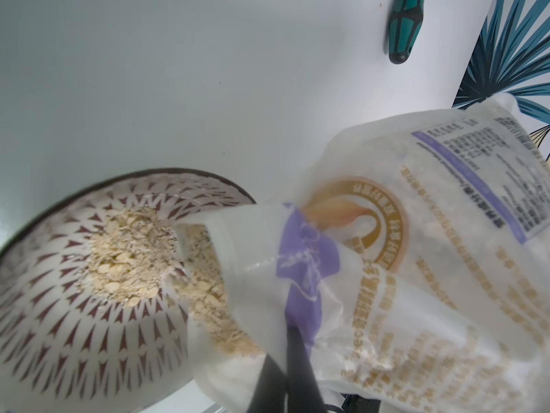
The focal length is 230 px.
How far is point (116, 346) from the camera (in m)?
0.122
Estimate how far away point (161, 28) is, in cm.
11.2
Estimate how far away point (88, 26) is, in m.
0.096
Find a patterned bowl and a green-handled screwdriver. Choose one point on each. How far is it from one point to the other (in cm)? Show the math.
Patterned bowl: pixel (57, 350), depth ≈ 9.9 cm
Green-handled screwdriver: pixel (405, 20), depth ≈ 22.7 cm
Offset in the image plane ≈ 31.5 cm
Depth offset = 22.7 - 9.9 = 12.8 cm
Straight-line distance = √(offset in the image plane² + depth offset²) = √(31.5² + 12.8²) = 34.0 cm
